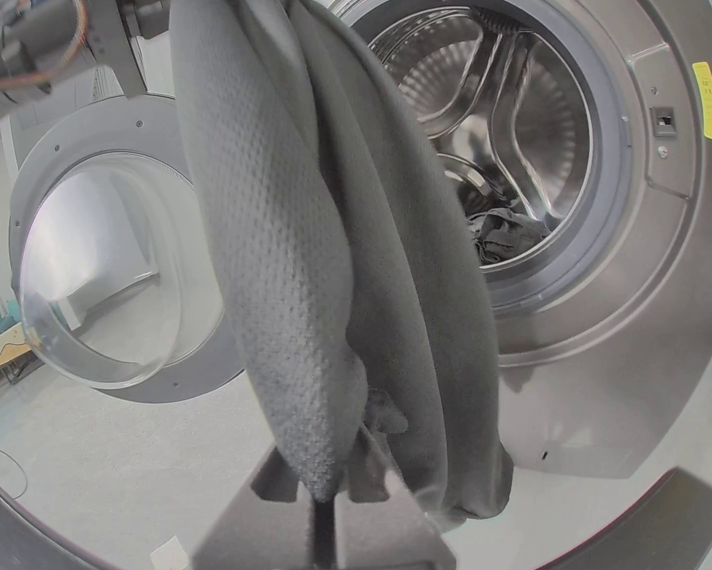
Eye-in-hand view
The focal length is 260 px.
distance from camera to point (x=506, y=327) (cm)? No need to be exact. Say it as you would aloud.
Twenty-five centimetres.
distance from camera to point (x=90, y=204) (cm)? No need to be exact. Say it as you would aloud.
Twenty-one centimetres.
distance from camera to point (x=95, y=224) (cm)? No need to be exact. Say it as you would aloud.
Twenty-two centimetres.
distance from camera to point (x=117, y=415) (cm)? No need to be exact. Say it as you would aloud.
Fifty-nine centimetres.
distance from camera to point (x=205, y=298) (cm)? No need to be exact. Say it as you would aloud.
Thirty centimetres.
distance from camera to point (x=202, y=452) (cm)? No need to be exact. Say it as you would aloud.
Forty-nine centimetres.
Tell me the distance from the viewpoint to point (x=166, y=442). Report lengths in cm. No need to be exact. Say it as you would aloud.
Fifty-two centimetres.
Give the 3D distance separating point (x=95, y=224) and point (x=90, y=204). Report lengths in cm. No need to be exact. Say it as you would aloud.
Three centimetres.
